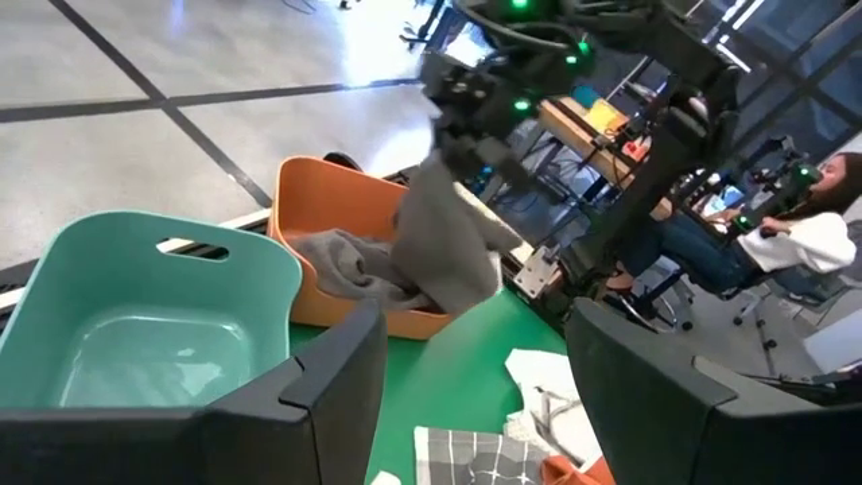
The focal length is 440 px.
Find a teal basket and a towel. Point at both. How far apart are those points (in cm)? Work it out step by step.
Teal basket: at (148, 328), depth ≈ 42.5 cm
Towel: at (348, 257), depth ≈ 49.4 cm
Gap across the image ≈ 19.5 cm
Depth gap = 49.4 − 42.5 = 6.9 cm
Total distance = √(gap across the image² + depth gap²) = √(19.5² + 6.9²) = 20.7 cm
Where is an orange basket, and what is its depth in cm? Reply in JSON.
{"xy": [330, 197], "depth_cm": 58.0}
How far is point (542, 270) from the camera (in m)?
0.86
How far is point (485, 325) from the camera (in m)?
0.68
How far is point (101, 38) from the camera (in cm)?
204.9
